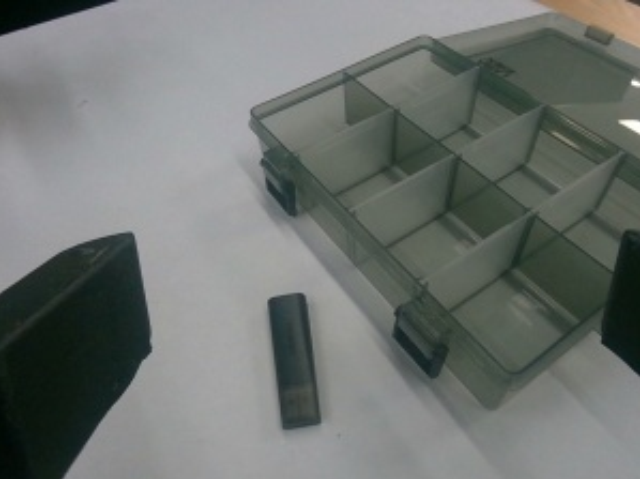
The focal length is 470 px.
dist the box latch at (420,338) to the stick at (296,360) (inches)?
It comes to 2.1 inches.
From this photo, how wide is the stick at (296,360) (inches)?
Roughly 0.7 inches.
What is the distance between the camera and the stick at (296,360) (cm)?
Close to 20.1 centimeters.
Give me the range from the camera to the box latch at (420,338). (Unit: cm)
It's about 18.6 centimeters away.
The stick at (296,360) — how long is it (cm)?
5.9 centimeters, roughly.
